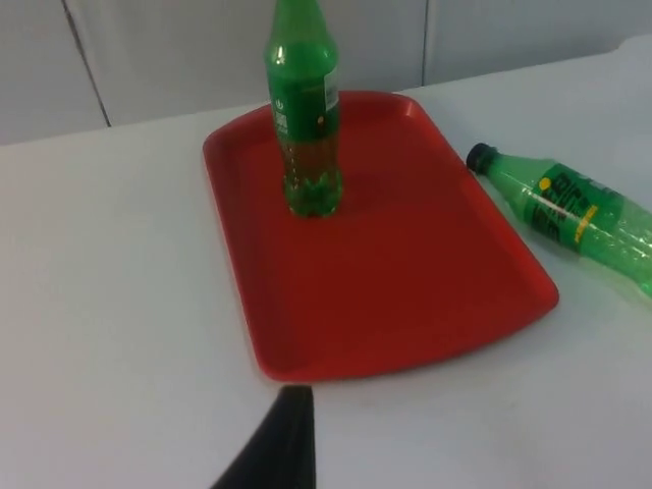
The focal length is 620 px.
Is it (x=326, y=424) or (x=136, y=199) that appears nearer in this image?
(x=326, y=424)

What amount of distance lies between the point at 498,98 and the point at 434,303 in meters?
0.34

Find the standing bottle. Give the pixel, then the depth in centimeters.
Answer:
(304, 113), 52.0 centimeters

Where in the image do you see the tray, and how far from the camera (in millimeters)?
(408, 294), 537 millimeters

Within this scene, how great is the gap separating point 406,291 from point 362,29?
1.192 feet

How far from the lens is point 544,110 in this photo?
0.74 m

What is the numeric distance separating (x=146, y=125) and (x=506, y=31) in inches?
18.25

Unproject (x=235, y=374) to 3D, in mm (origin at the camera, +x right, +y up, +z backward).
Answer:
(-74, -93, -490)

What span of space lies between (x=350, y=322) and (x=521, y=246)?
0.17 meters

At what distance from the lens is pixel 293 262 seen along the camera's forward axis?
0.57 m

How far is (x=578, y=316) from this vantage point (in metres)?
0.52

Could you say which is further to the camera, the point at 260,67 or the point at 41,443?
the point at 260,67

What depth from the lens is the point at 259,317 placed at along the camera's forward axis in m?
0.52

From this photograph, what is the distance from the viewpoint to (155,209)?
0.63 m

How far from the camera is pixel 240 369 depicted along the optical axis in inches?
19.39

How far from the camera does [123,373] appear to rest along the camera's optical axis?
49.5 centimetres

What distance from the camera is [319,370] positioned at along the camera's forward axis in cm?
47.4

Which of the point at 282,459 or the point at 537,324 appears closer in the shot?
the point at 282,459

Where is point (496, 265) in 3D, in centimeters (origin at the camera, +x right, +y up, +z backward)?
(14.8, -0.8, -55.7)
